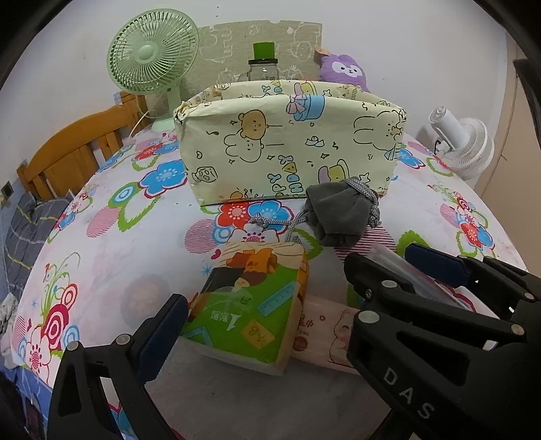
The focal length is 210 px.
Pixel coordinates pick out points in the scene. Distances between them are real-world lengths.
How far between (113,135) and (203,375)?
775mm

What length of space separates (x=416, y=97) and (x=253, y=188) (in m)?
0.80

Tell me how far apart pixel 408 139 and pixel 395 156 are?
292 millimetres

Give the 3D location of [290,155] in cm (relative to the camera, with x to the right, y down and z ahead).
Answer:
(1.4, -6.5, 15.7)

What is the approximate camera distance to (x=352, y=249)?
155 mm

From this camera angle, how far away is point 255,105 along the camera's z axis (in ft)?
0.40

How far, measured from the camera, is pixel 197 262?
151 mm

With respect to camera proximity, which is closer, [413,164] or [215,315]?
[215,315]

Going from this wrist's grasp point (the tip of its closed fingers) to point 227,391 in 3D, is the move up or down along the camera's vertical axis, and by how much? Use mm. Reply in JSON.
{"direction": "down", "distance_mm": 51}

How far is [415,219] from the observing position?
0.18 metres

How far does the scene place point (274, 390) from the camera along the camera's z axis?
91mm

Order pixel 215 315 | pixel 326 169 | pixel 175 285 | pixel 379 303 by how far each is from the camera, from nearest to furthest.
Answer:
pixel 379 303 < pixel 215 315 < pixel 175 285 < pixel 326 169

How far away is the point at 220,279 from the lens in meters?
0.11

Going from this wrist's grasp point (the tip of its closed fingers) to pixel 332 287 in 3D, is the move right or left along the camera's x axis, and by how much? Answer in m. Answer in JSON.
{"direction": "right", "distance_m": 0.040}

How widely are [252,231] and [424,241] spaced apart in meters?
0.16

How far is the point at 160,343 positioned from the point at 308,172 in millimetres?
162

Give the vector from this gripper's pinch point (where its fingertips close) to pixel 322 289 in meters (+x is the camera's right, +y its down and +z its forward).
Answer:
(0.033, 0.001, 0.002)

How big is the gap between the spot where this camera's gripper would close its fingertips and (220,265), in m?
0.04

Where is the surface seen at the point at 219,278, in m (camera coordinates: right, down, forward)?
(-0.029, 0.023, 0.110)

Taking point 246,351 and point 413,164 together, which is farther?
point 413,164

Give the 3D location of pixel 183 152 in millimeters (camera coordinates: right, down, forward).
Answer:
(-71, -67, 145)

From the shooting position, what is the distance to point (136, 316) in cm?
11.8

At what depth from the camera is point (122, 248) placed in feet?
0.53

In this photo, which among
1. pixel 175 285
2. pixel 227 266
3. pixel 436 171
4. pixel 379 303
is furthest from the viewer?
pixel 436 171

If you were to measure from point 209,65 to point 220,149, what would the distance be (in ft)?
1.77

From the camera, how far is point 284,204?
0.620 feet
